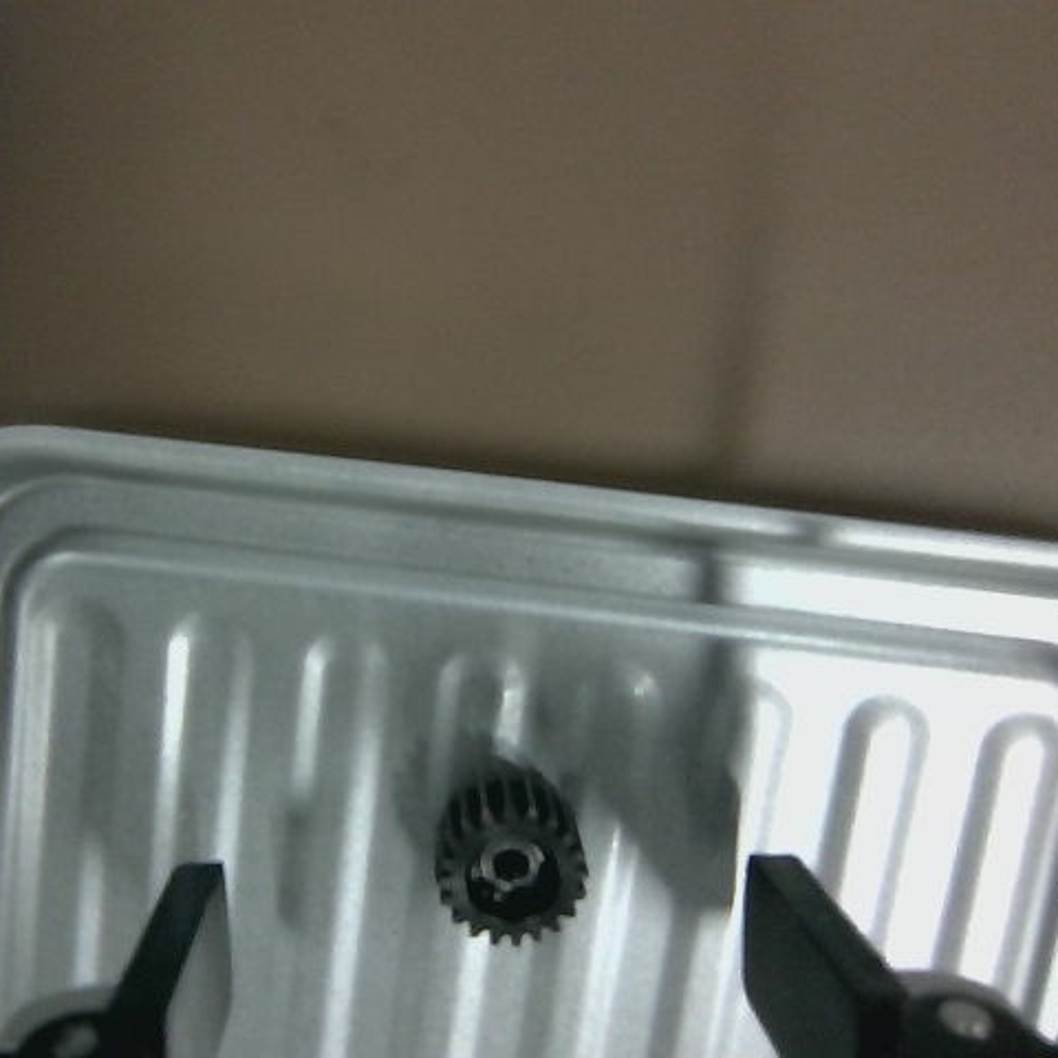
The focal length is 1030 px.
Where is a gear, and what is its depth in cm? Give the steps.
Position in the image: (512, 865)
Endpoints: (482, 774), (531, 935)
Size in pixels = sqrt((531 - 482)^2 + (935 - 774)^2) = 168 px
Real size ≈ 2.4 cm
Distance = focal length * real size / size in pixels = 1030 * 2.4 / 168 = 14.7 cm
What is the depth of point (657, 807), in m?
0.155
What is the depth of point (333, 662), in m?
0.153
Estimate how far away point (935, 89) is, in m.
0.141
